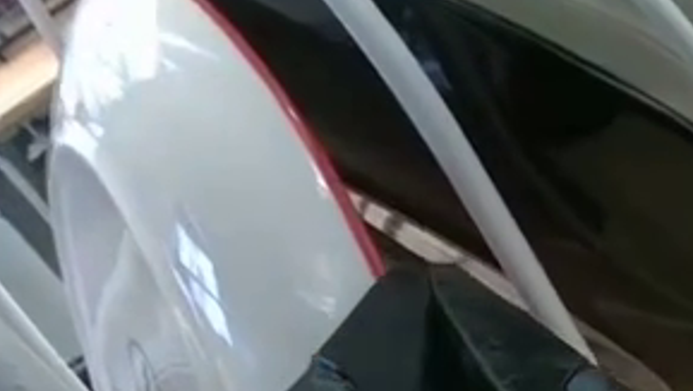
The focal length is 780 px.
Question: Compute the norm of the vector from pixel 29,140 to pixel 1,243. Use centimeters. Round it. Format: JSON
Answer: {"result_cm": 154}

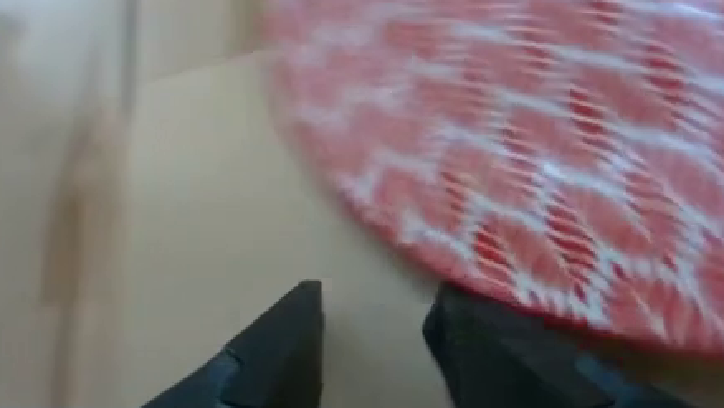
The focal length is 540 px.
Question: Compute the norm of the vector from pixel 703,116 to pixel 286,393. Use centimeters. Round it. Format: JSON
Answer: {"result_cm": 9}

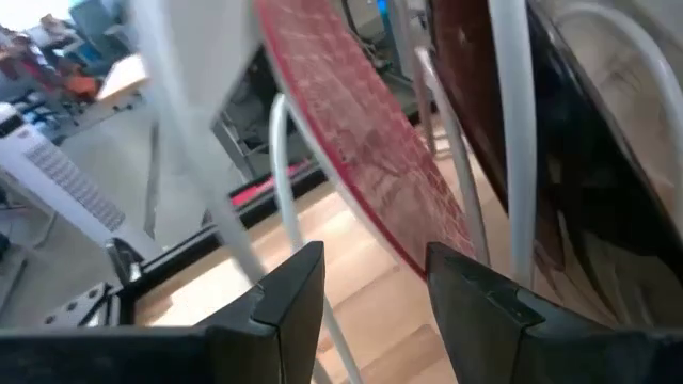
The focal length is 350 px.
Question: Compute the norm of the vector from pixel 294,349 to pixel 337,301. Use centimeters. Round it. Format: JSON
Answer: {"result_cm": 19}

